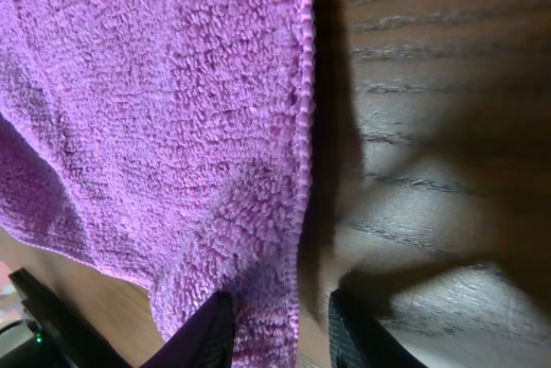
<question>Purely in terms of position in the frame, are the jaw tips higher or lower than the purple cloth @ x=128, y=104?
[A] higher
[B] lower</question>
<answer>B</answer>
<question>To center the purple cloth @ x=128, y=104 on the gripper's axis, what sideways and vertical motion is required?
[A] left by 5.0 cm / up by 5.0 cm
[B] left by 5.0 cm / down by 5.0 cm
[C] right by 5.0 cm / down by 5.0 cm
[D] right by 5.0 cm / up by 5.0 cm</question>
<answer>A</answer>
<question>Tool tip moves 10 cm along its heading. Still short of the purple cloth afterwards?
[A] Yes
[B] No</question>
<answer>B</answer>
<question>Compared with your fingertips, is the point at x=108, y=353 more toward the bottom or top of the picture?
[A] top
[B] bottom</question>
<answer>B</answer>
